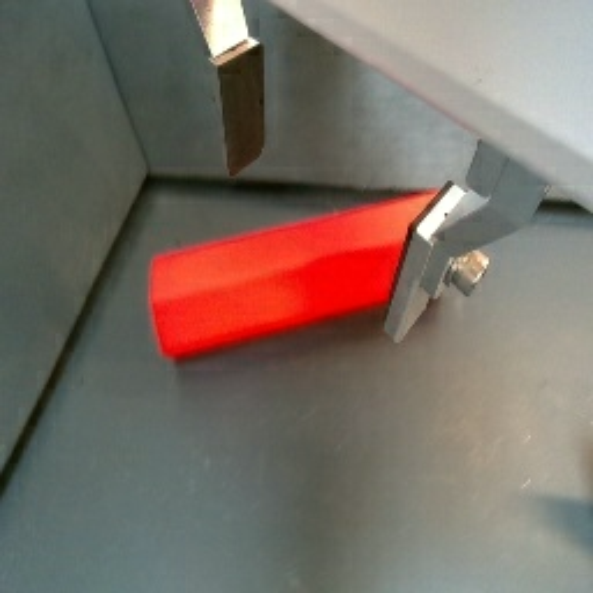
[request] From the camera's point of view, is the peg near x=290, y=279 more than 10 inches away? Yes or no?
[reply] No.
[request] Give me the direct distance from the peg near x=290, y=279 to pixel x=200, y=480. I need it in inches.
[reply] A straight line from the peg near x=290, y=279 to pixel x=200, y=480 would be 3.1 inches long.
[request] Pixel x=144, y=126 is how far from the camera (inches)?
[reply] The distance from the camera to pixel x=144, y=126 is 10.1 inches.
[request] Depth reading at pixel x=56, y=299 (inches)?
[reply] Pixel x=56, y=299 lies at roughly 7.5 inches from the camera.
